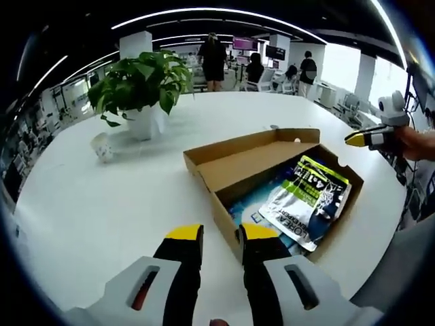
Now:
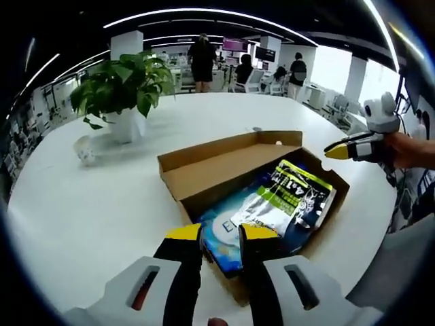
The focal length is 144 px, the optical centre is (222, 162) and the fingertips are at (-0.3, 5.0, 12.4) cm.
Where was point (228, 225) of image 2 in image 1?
[256, 216]
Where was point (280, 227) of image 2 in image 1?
[304, 217]
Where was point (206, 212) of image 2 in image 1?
[235, 205]
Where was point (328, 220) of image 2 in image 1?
[345, 212]
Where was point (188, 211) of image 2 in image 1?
[222, 202]
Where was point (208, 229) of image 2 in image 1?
[237, 221]
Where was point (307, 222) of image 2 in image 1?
[328, 213]
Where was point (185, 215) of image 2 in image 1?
[220, 206]
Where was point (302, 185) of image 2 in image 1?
[322, 179]
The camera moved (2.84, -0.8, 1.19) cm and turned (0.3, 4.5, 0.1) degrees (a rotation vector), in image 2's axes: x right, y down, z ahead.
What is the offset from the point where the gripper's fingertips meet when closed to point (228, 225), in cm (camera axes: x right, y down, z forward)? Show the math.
Same point in image 1: (256, 216)
Lens distortion: too large to triangulate
Depth ≈ 20.8 cm
Right of the camera ≈ 0.8 cm
Down from the camera ≈ 9.7 cm
From the fingertips = (right, down, depth) − fingertips = (0.8, 9.7, 20.8) − (-0.3, 5.0, 12.4) = (1.1, 4.7, 8.4) cm
Between the fingers? no
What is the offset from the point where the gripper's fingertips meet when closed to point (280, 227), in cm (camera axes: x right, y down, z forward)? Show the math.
Same point in image 1: (304, 217)
Lens distortion: too large to triangulate
Depth ≈ 19.0 cm
Right of the camera ≈ 8.7 cm
Down from the camera ≈ 9.8 cm
From the fingertips = (right, down, depth) − fingertips = (8.7, 9.8, 19.0) − (-0.3, 5.0, 12.4) = (9.0, 4.8, 6.6) cm
Between the fingers? no
